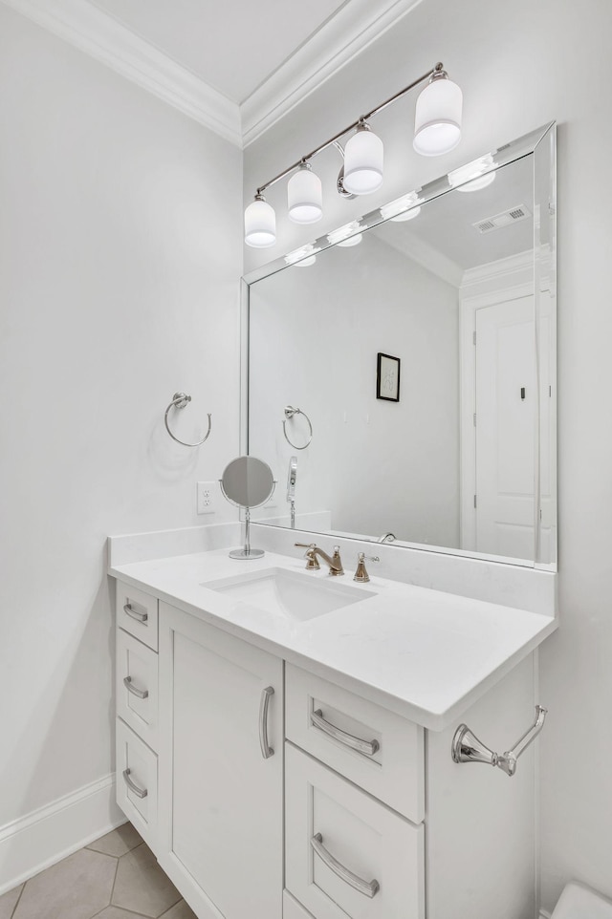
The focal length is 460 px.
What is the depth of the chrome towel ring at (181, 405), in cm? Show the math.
Edge pixels: (185, 393), (185, 448)
Real span ≈ 20.8 cm
Span in pixels = 448 - 393 = 55 px
Depth = focal length × real span / span in pixels = 460 × 20.8 / 55 = 174.0 cm
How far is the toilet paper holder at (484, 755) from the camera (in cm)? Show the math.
Edge pixels: (451, 746), (544, 723)
Real span ≈ 16.1 cm
Span in pixels = √((544 - 451)² + (746 - 723)²) = 96 px
Depth = focal length × real span / span in pixels = 460 × 16.1 / 96 = 77.1 cm
